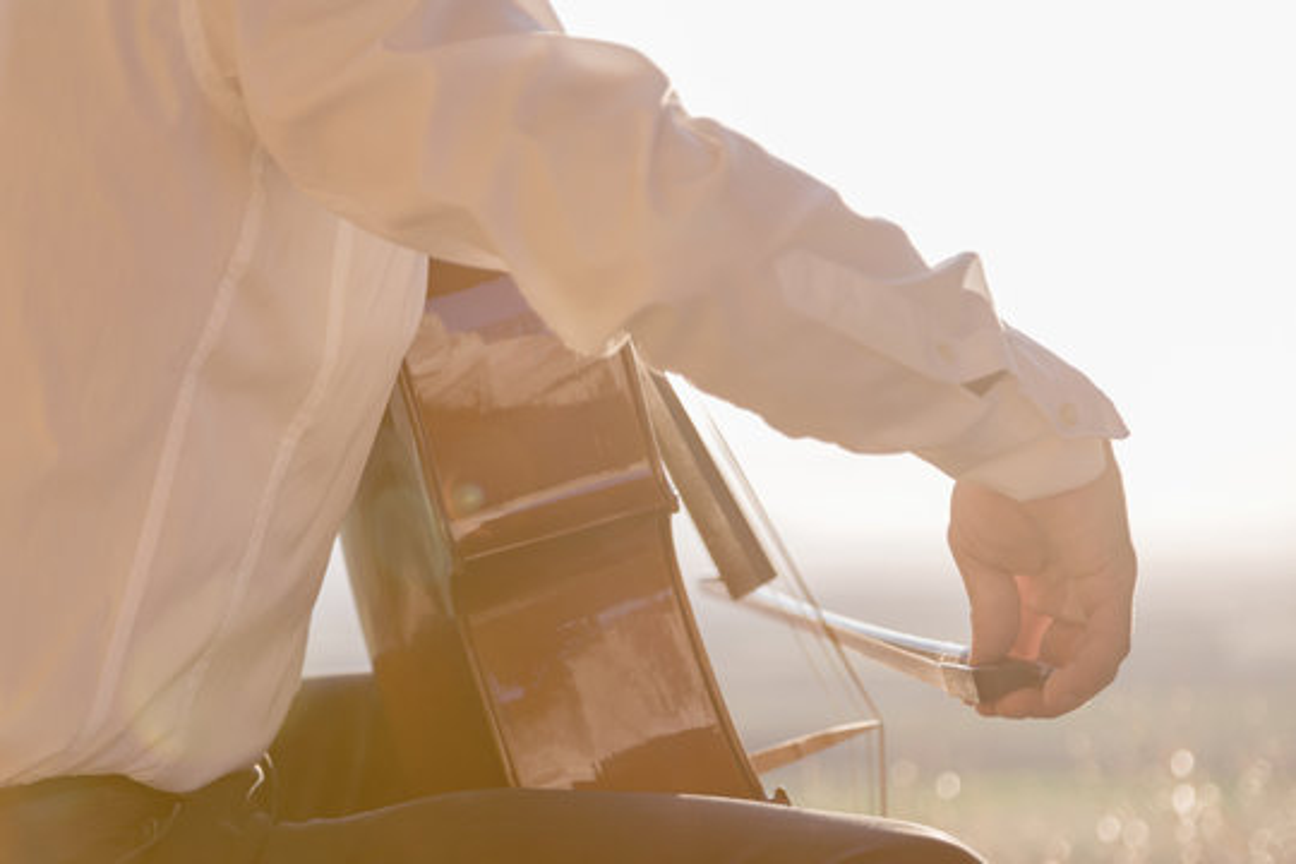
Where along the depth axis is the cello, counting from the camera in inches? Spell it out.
Forty-four inches.
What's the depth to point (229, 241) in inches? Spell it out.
Thirty-two inches.
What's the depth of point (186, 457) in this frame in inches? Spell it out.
Thirty-three inches.
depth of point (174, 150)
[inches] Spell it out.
Thirty-two inches.
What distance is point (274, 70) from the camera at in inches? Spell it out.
Thirty inches.
